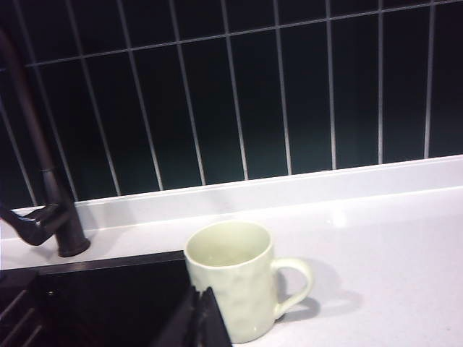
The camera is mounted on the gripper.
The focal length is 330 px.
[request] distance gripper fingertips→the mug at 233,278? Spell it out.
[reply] Twenty centimetres.
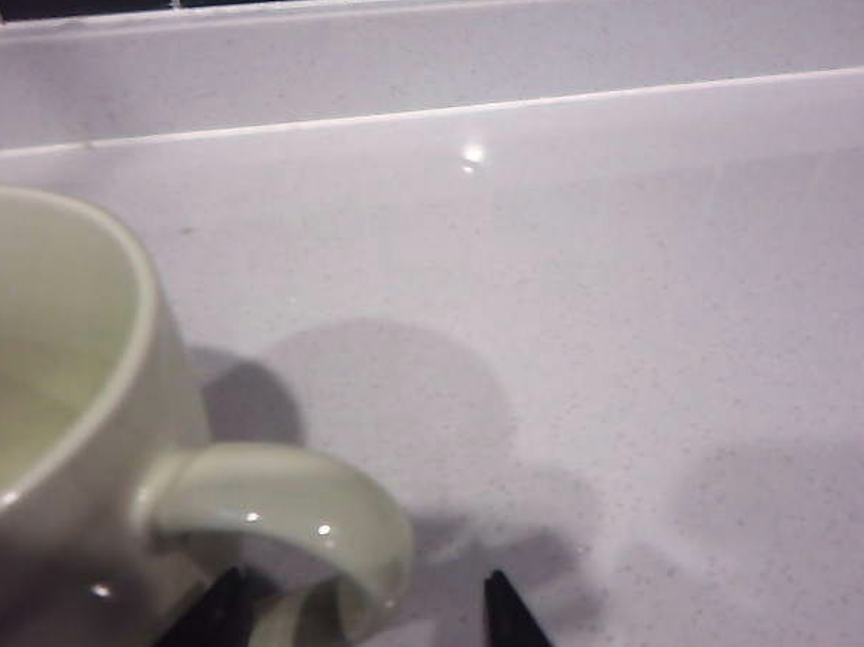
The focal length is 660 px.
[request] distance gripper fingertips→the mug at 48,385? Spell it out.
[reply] Ten centimetres.
